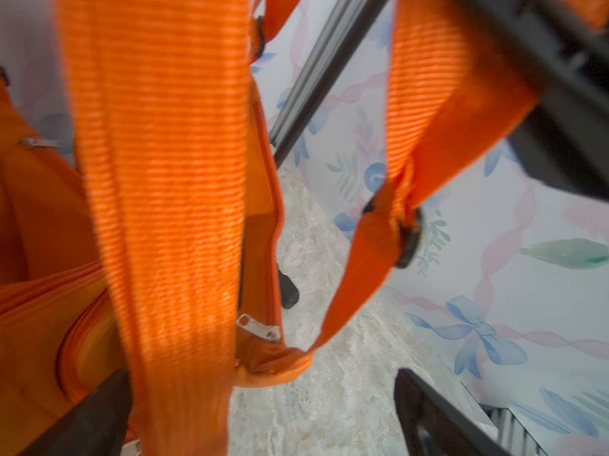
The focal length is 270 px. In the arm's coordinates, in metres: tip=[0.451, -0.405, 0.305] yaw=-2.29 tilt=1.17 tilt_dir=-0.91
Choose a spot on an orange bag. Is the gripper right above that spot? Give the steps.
Orange bag: pixel (169, 120)
Going straight down, the gripper lands at: (160, 430)
Error right in the picture ≈ -0.048 m (measured in the arm's xy plane; from this camera angle, the point appears right of the landing spot)
Error up in the picture ≈ 0.031 m
Picture right, in the arm's axes = (cos(yaw), sin(yaw)) = (cos(-2.29), sin(-2.29)) = (-0.659, -0.752)
Picture up, in the arm's axes = (-sin(yaw), cos(yaw)) = (0.752, -0.659)
Move = error right × picture right + error up × picture up = -0.048 × (-0.659, -0.752) + 0.031 × (0.752, -0.659) = (0.055, 0.016) m
Target = tip + move = (0.451, -0.405) + (0.055, 0.016) = (0.506, -0.389) m
Length of the move = √(0.055² + 0.016²) = 0.057 m
Lined up (within 0.02 m)? 0.057 ≥ 0.02, so no
